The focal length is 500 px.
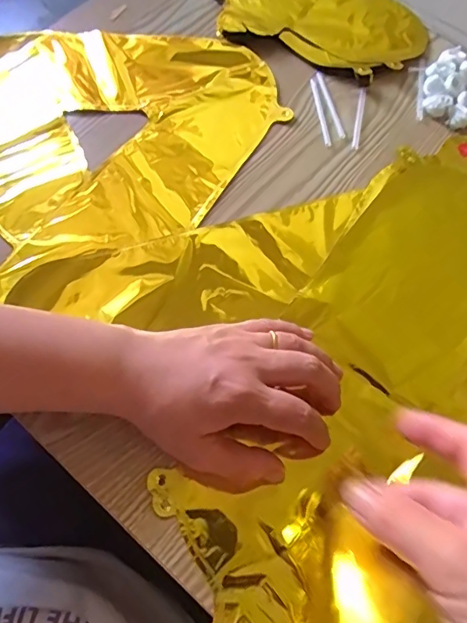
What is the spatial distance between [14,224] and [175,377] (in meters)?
0.20

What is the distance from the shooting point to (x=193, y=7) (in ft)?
1.71

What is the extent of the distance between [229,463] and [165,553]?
0.06 m

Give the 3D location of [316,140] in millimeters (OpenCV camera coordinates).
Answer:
(74, -156, 447)

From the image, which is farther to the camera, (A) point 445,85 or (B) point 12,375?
(A) point 445,85

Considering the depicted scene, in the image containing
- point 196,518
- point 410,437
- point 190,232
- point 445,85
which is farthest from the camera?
point 445,85

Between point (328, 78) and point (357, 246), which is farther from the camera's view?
point (328, 78)

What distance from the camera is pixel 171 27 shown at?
502 millimetres

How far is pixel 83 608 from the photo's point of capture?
34.3 cm

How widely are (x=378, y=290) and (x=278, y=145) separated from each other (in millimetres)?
161

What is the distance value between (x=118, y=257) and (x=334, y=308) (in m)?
0.17

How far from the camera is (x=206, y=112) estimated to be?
0.46m

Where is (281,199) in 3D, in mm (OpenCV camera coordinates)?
(40, -95, 417)

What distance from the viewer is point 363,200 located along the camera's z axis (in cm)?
41.8

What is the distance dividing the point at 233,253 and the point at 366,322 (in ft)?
0.37

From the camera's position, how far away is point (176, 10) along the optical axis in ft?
1.69

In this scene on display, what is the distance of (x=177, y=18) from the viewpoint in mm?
509

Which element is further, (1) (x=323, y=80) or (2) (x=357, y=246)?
(1) (x=323, y=80)

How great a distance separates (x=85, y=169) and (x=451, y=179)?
0.31m

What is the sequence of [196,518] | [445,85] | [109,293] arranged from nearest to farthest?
[196,518]
[109,293]
[445,85]

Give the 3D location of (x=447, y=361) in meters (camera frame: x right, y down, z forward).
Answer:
(0.149, 0.033, 0.362)

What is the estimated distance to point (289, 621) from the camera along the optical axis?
0.29 m

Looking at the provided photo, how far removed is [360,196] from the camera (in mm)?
421
